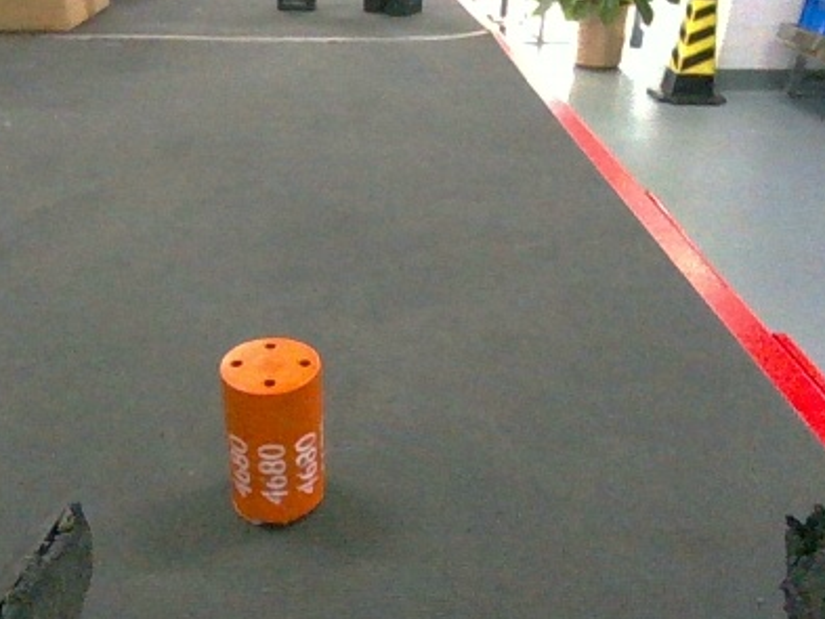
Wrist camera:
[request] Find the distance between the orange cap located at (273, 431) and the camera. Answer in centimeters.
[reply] about 36.6 cm
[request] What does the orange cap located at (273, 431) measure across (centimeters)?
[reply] about 4.4 cm
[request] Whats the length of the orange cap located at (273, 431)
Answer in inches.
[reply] about 3.4 in
